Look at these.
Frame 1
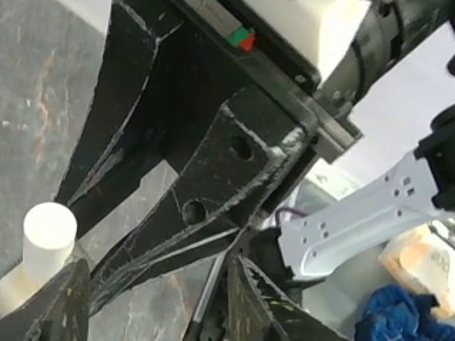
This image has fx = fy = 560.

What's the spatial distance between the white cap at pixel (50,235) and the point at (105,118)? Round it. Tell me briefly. Somewhere around 0.05 m.
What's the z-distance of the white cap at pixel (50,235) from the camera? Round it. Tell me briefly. 0.16 m, roughly.
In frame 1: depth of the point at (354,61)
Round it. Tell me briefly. 0.20 m, roughly.
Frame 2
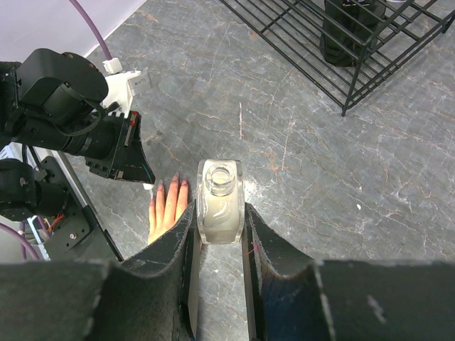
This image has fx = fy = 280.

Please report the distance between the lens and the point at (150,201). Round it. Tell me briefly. Around 0.49 m.
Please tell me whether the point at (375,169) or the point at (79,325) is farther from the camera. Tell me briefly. That would be the point at (375,169).
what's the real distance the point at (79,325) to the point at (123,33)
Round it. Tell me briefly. Somewhere around 0.69 m.
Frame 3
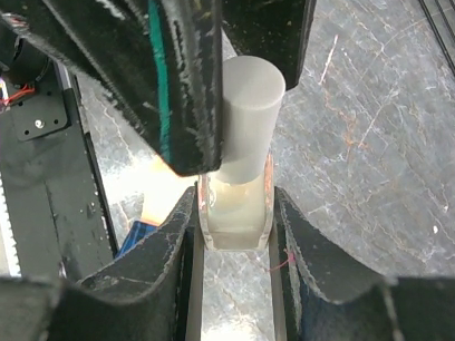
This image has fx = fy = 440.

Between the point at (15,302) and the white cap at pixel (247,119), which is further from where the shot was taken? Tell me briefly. That would be the white cap at pixel (247,119).
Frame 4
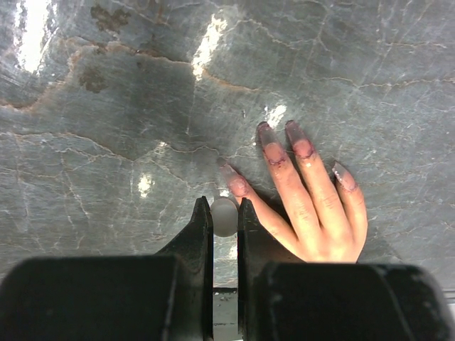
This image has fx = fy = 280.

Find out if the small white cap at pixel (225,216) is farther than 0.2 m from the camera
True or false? false
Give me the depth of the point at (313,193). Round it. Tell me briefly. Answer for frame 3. It's about 0.51 m away.
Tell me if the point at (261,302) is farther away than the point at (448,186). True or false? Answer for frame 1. false
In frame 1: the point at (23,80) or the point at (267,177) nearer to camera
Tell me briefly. The point at (267,177), I think.
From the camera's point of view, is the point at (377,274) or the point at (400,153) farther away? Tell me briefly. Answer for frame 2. That's the point at (400,153).
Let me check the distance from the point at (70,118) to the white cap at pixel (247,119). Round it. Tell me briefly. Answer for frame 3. The distance is about 0.52 m.
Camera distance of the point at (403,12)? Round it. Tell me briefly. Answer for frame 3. 0.52 m, roughly.
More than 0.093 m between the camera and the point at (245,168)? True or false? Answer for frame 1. true
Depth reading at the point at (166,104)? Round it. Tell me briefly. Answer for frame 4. 0.13 m from the camera.
